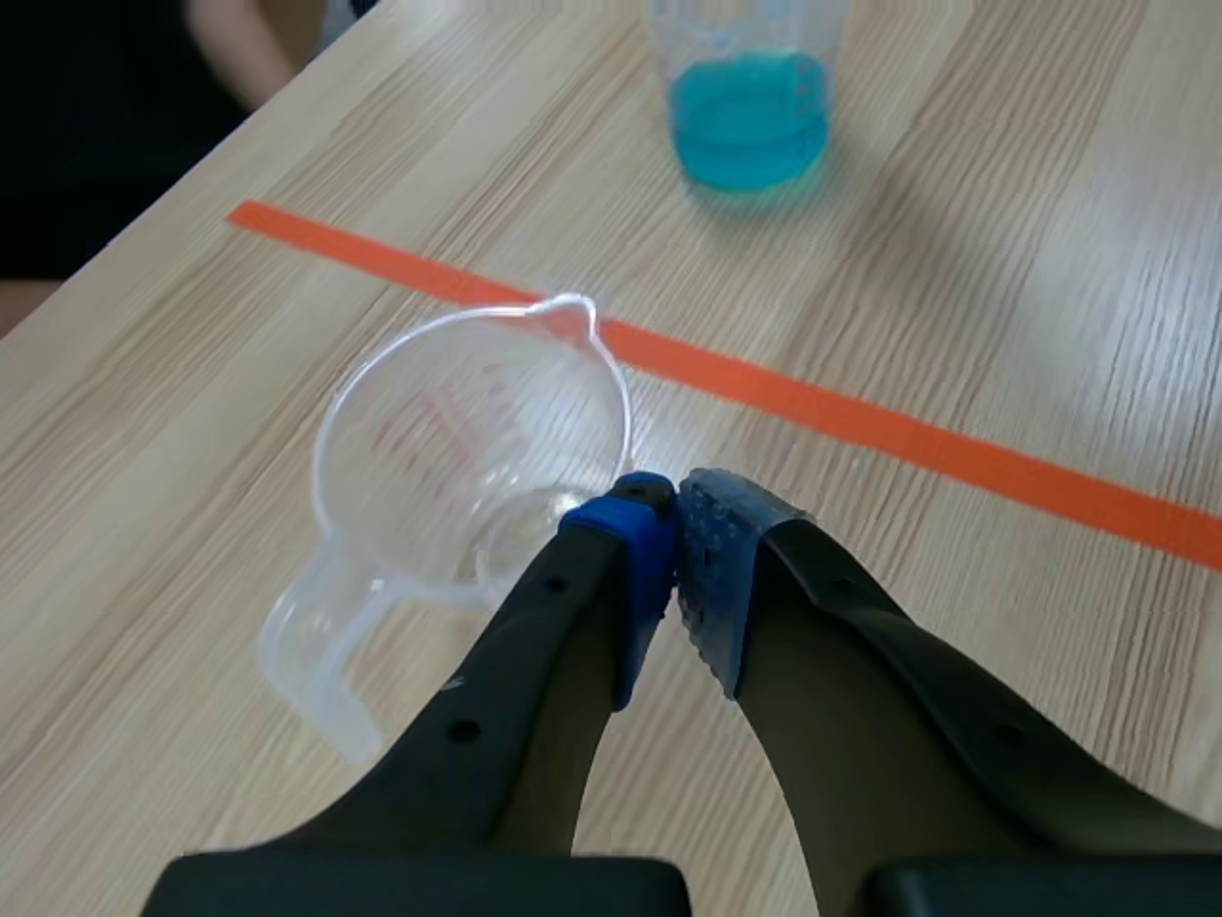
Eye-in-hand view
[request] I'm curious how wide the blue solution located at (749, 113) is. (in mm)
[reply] Close to 74 millimeters.
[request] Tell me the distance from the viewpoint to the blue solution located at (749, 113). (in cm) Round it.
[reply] It's roughly 33 centimeters from the lens.
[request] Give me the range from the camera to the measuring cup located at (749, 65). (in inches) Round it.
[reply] Roughly 12 inches.
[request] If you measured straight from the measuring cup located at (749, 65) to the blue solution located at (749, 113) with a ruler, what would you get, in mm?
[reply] Around 20 millimeters.
